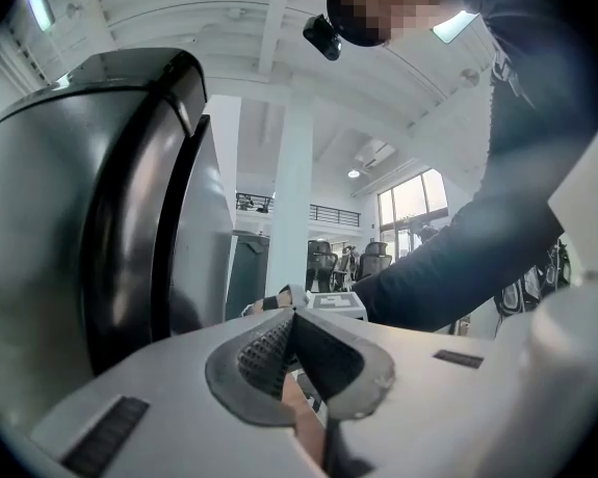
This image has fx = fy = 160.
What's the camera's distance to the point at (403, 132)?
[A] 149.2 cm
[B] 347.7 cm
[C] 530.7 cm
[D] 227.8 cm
A

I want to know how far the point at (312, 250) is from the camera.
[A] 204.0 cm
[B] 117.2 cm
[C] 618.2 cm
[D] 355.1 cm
A

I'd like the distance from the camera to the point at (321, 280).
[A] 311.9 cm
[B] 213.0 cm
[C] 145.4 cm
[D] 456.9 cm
B

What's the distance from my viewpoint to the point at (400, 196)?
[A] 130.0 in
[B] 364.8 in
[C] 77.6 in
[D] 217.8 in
D

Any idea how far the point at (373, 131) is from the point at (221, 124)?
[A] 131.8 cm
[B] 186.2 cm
B

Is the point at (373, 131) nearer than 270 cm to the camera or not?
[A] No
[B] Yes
B

